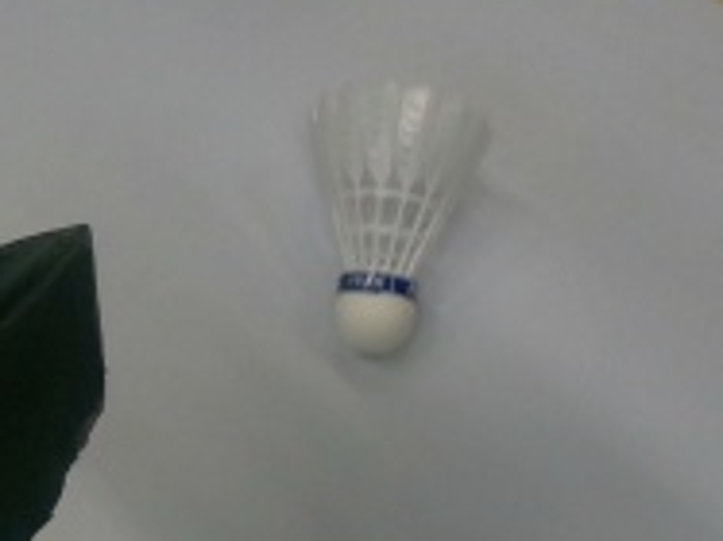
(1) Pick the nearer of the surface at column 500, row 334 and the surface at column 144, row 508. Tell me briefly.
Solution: It looks like the surface at column 144, row 508 is nearer.
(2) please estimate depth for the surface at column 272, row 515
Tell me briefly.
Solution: I'd say 24.5 cm.
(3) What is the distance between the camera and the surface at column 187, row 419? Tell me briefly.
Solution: I'd estimate 25.6 cm.
